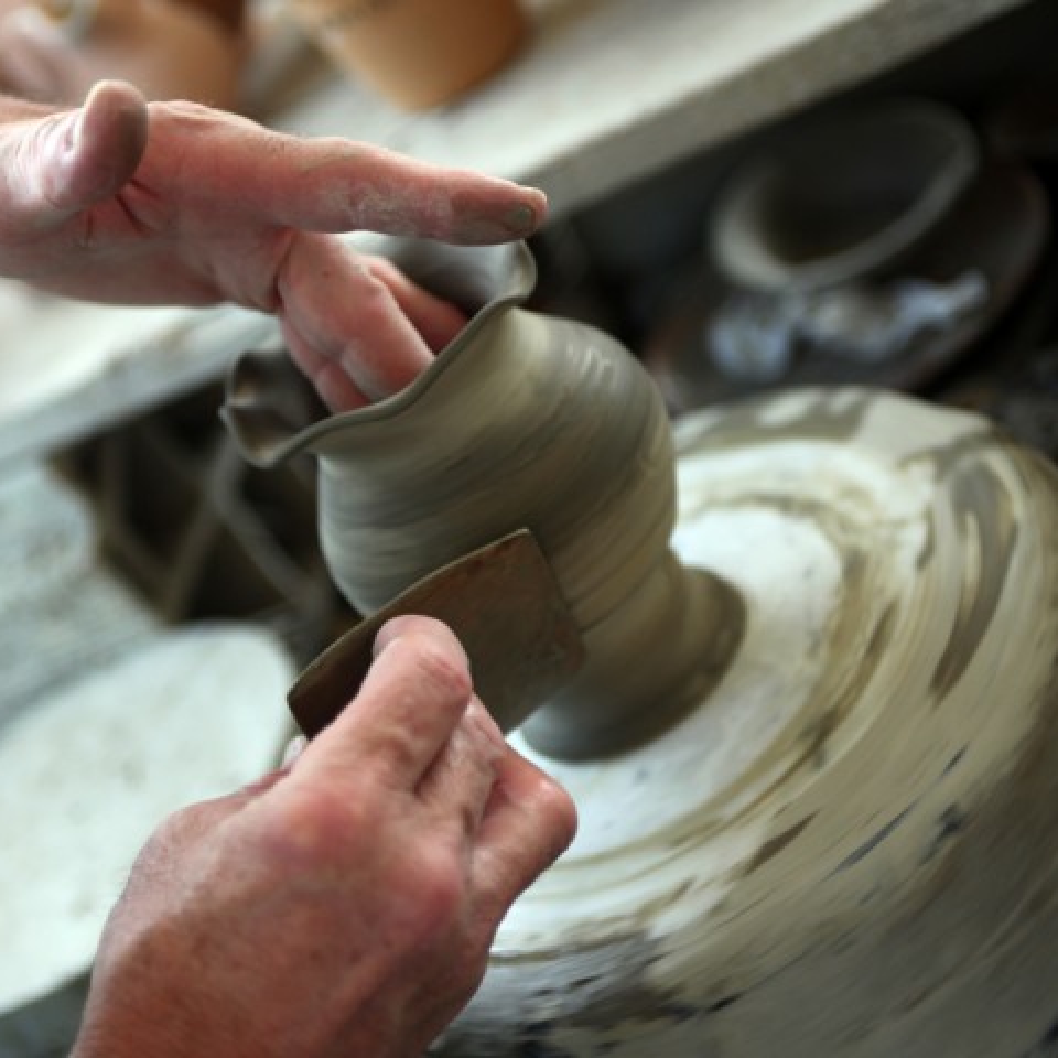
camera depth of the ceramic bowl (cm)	115
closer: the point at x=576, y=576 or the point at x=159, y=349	point at x=576, y=576
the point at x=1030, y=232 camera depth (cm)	100
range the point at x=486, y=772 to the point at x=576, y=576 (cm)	9
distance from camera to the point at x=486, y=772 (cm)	64
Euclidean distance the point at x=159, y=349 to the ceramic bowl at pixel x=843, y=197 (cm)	33
